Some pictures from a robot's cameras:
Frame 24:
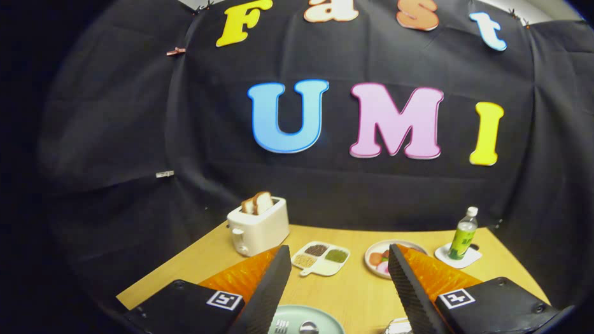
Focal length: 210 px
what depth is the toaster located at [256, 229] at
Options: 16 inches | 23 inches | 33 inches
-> 23 inches
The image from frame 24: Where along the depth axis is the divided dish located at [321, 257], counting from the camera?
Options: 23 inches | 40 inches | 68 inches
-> 23 inches
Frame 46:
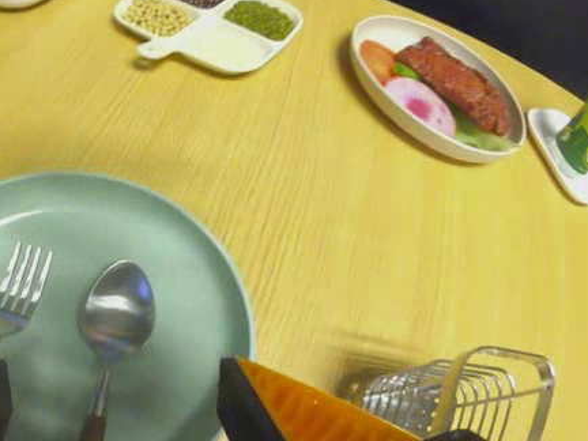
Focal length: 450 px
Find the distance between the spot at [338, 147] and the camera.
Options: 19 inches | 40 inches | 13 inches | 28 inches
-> 13 inches
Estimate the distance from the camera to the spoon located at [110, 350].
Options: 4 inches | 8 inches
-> 8 inches
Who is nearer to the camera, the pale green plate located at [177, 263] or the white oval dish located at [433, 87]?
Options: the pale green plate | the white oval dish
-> the pale green plate
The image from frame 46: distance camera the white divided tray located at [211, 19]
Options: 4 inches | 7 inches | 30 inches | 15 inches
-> 15 inches
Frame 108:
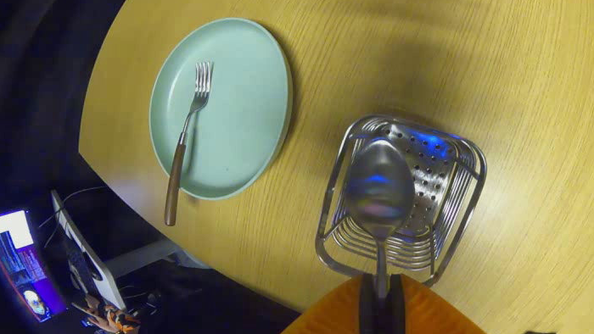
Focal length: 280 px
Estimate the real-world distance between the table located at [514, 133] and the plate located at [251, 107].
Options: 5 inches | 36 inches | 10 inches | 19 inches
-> 10 inches
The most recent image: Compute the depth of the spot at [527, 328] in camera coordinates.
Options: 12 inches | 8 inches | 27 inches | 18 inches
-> 8 inches
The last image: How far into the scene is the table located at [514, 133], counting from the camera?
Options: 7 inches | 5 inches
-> 7 inches
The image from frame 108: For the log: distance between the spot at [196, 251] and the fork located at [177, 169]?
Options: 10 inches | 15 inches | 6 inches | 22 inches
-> 6 inches
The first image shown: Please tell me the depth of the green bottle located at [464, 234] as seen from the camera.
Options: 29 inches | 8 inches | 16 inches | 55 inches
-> 16 inches
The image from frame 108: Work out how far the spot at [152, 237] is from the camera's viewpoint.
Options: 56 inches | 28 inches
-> 56 inches
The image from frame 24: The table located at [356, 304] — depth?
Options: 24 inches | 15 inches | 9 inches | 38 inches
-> 15 inches
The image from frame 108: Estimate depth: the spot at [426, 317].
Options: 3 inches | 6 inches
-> 3 inches
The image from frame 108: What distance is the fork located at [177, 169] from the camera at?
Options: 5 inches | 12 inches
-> 12 inches
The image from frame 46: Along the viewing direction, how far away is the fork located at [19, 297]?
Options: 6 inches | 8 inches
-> 8 inches
